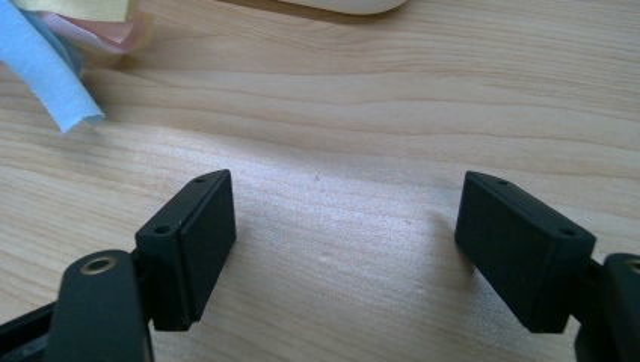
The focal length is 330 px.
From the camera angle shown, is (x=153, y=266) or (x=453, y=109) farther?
(x=453, y=109)

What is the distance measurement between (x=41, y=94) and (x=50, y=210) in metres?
0.037

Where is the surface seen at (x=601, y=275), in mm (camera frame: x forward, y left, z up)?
(57, -49, -17)

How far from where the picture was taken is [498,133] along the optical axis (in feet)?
0.402

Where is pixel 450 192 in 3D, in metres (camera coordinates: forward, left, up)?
(0.110, -0.044, -0.004)

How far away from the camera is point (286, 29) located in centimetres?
15.0

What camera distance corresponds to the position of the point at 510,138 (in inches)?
4.78

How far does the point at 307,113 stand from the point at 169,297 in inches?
3.31

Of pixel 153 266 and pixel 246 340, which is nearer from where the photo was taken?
pixel 153 266

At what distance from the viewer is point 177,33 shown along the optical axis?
149mm

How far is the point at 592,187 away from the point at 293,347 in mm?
112

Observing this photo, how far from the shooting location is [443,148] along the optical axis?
0.391 feet

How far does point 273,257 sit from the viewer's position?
0.100 meters

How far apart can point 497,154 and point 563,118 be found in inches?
1.36

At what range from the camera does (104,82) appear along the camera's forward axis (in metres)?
0.134

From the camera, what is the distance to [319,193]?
110 mm
